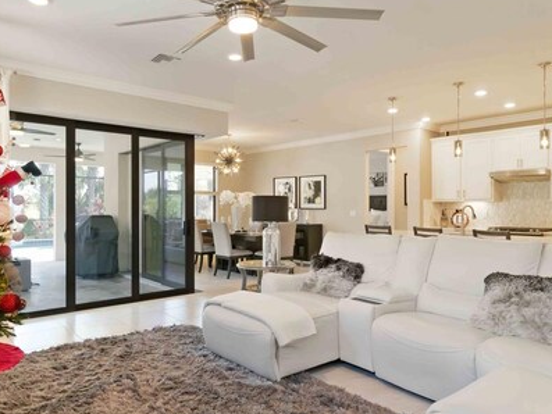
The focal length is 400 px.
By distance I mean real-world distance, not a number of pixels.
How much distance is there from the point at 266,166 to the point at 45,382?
7.97 metres

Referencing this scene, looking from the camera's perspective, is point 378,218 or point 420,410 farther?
point 378,218

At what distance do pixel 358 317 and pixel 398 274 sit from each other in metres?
0.63

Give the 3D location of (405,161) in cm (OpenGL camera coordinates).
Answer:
(237, 84, -777)

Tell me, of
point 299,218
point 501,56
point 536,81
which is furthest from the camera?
point 299,218

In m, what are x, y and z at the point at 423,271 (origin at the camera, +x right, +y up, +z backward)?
(1.19, -0.53, -3.42)

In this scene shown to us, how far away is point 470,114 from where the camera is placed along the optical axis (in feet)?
22.4

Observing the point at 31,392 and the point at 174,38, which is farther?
the point at 174,38

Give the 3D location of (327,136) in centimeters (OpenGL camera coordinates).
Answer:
(105, 148, -865)

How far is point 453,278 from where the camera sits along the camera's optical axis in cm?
320

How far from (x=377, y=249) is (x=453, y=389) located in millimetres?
1478

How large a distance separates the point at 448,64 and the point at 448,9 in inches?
52.9

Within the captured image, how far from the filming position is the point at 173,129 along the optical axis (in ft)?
17.7

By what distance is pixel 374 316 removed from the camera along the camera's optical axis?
306cm

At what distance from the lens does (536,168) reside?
243 inches

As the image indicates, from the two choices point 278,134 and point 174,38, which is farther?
point 278,134

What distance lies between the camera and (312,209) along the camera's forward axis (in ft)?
30.0

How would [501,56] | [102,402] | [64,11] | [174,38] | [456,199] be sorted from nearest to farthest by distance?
1. [102,402]
2. [64,11]
3. [174,38]
4. [501,56]
5. [456,199]

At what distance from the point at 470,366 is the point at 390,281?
117 cm

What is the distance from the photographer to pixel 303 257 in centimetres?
843

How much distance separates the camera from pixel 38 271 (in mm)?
4632

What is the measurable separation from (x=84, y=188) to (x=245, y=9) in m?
3.38

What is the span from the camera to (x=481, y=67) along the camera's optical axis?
4566 millimetres
